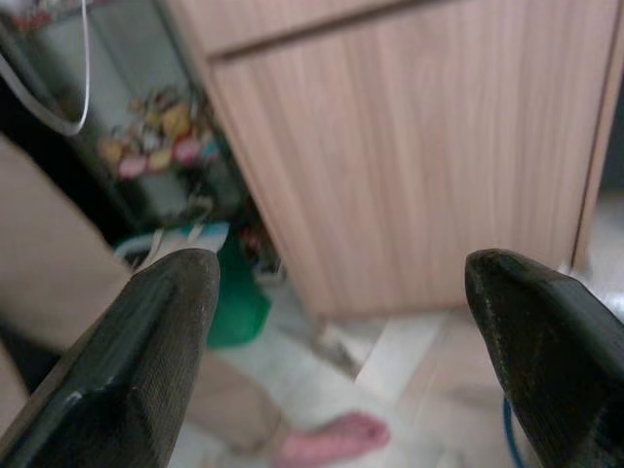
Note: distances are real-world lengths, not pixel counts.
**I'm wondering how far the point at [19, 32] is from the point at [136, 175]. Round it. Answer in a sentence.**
They're about 18 inches apart.

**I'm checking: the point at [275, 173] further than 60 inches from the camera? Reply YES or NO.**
NO

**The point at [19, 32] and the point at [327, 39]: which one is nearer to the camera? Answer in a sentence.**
The closer one is the point at [327, 39].

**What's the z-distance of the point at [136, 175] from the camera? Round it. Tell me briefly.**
42 inches.

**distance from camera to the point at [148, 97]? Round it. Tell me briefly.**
Maybe 48 inches.

